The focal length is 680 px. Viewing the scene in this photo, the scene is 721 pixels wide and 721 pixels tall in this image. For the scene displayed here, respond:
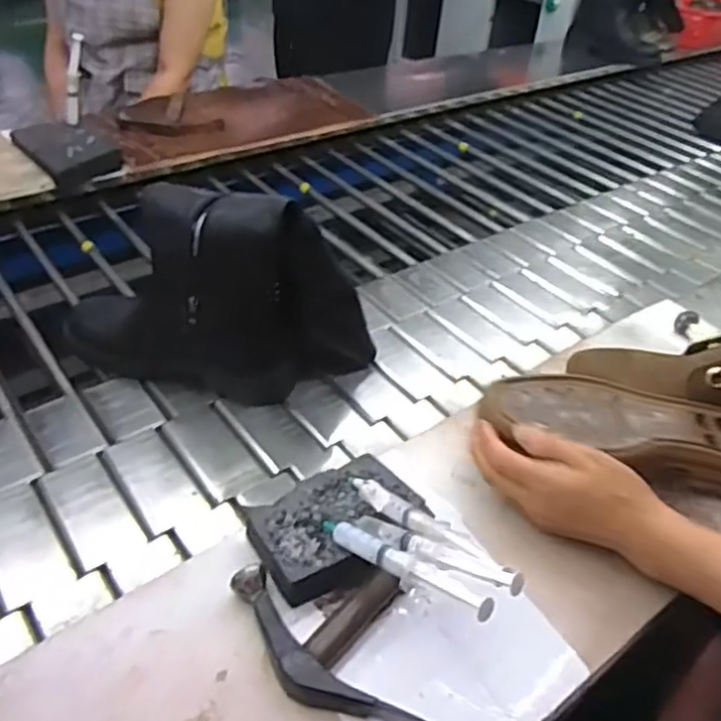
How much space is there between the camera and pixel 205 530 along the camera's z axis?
0.629 metres

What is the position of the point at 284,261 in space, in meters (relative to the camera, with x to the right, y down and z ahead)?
(-0.075, -0.097, 0.668)

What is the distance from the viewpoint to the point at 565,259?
3.490ft

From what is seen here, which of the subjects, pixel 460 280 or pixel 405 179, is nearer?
pixel 460 280

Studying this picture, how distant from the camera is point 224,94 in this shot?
128.9 centimetres

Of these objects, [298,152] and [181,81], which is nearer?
[298,152]

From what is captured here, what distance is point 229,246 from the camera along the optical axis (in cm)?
64.6

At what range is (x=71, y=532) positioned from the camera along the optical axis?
61.4cm

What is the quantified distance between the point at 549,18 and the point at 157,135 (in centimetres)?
134.9

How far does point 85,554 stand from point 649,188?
3.816 feet

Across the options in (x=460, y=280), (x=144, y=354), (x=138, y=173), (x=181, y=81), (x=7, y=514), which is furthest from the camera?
(x=181, y=81)

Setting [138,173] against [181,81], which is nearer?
[138,173]

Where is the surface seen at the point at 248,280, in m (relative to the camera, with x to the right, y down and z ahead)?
(-0.111, -0.079, 0.674)

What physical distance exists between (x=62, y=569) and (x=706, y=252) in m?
1.036

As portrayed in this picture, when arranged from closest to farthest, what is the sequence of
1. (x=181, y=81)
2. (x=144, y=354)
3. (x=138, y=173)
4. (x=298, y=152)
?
1. (x=144, y=354)
2. (x=138, y=173)
3. (x=298, y=152)
4. (x=181, y=81)

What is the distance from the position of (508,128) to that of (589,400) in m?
1.057

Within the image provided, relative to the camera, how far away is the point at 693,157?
4.820 ft

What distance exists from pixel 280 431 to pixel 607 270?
606mm

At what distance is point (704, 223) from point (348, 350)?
768 mm

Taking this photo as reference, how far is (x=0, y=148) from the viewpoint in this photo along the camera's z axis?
40.96 inches

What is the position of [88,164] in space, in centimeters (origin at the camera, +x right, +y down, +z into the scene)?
(-41.4, -29.9, 103.7)

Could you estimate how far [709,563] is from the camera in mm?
509

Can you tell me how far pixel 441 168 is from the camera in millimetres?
1424
